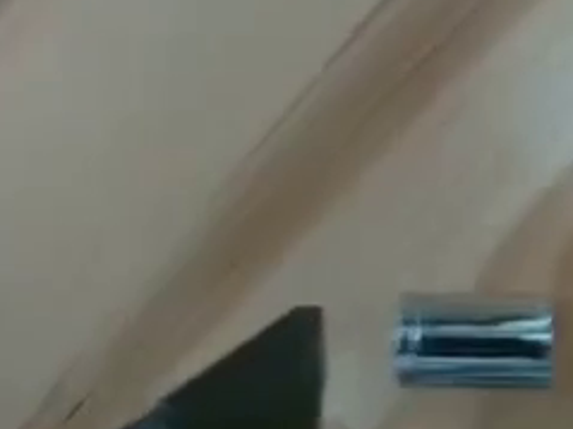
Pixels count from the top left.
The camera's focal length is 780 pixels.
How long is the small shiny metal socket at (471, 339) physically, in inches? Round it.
About 1 inch

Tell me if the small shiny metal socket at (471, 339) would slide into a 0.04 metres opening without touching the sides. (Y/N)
Y

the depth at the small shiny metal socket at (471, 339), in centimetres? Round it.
About 14 centimetres

